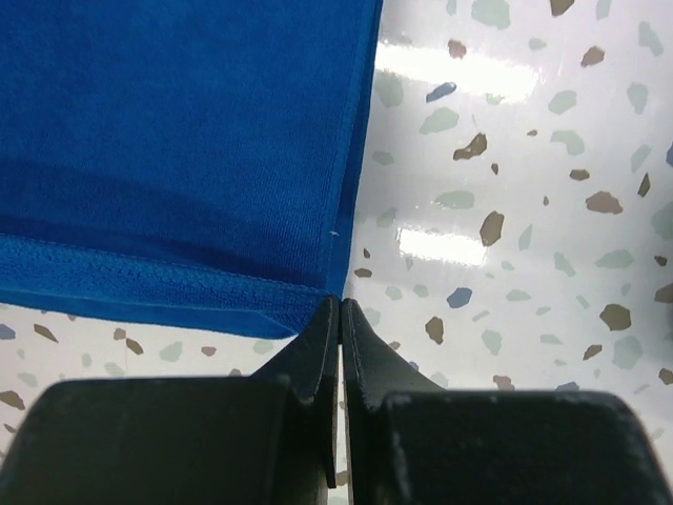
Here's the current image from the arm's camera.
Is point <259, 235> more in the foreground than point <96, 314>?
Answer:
Yes
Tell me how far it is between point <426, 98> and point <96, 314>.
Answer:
0.229 metres
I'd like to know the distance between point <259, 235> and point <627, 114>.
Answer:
0.198 metres
